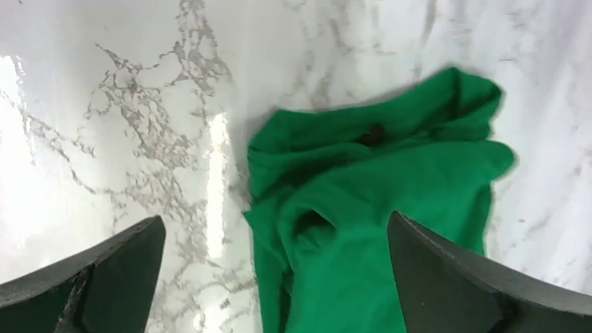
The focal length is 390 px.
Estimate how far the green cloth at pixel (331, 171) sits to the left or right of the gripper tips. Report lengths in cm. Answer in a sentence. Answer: The left-right offset of the green cloth at pixel (331, 171) with respect to the end effector is 3.1cm right.
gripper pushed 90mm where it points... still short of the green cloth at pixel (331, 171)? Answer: nope
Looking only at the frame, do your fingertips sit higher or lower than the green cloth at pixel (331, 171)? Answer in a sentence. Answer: In the frame, the fingertips appear lower than the green cloth at pixel (331, 171).
